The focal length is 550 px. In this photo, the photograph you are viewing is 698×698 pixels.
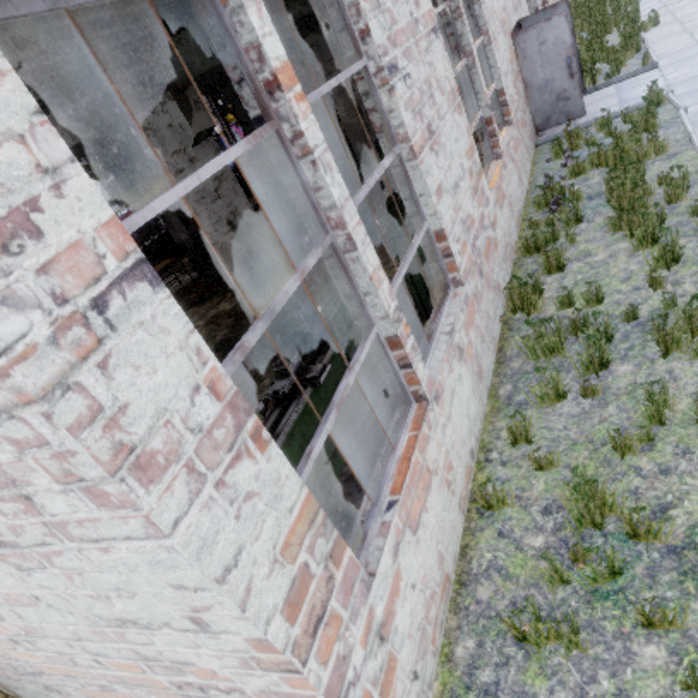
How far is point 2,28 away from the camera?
3.97m

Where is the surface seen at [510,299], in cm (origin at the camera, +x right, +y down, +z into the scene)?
(212, -62, 711)

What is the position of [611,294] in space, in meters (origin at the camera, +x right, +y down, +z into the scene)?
(3.26, -0.65, 6.68)

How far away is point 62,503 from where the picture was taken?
216 cm

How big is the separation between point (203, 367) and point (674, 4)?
23930mm

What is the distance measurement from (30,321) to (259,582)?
56.0 inches

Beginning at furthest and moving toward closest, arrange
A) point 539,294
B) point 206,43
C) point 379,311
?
1. point 539,294
2. point 206,43
3. point 379,311

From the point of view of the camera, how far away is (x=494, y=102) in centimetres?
1075

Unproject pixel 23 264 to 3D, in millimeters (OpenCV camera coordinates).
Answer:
(-1028, -254, 1853)

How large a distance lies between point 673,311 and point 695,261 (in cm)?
107

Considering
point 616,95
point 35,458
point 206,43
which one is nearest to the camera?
point 35,458

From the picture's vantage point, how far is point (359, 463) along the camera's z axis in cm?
594

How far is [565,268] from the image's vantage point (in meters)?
7.60

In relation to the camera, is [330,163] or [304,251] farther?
[304,251]

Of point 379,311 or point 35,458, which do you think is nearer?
point 35,458

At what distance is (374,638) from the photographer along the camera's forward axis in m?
3.12

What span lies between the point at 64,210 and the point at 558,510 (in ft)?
13.3

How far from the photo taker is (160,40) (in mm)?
7767

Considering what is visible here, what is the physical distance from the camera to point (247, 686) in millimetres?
2855

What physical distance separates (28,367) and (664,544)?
4064 mm

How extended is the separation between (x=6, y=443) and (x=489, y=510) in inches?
150

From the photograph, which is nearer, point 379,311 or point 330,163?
point 330,163

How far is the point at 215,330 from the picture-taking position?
11.9 metres
